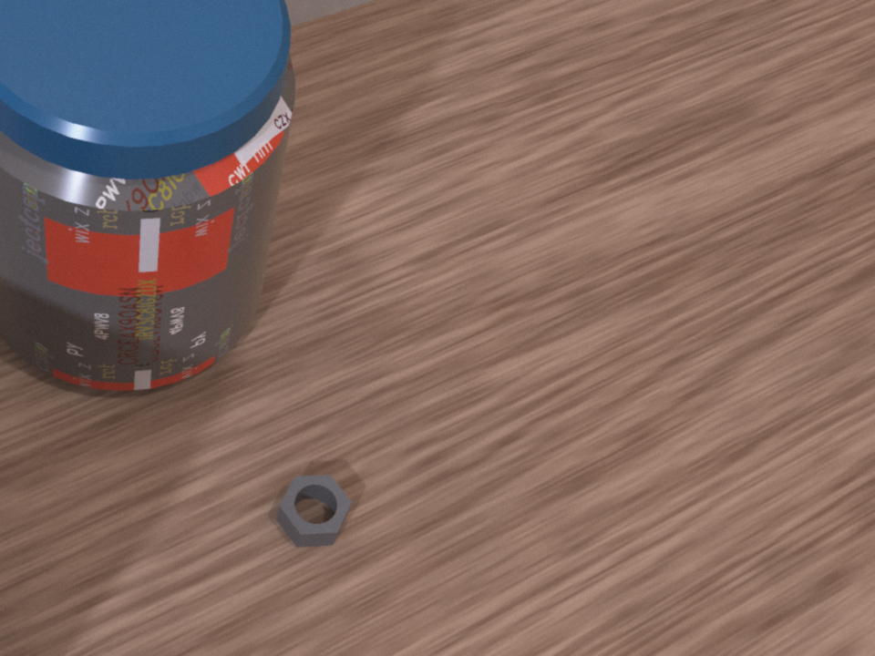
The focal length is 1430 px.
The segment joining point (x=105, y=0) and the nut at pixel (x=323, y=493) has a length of 13.5 centimeters.
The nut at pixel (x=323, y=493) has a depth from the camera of 36.9 centimeters.
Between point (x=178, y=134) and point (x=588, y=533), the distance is 16.0 centimeters.
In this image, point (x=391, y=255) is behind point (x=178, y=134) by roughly 12.4 centimeters.
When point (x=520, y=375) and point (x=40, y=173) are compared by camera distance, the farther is point (x=520, y=375).
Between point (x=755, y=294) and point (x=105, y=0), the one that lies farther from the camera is point (x=755, y=294).
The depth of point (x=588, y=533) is 38.3 centimeters.
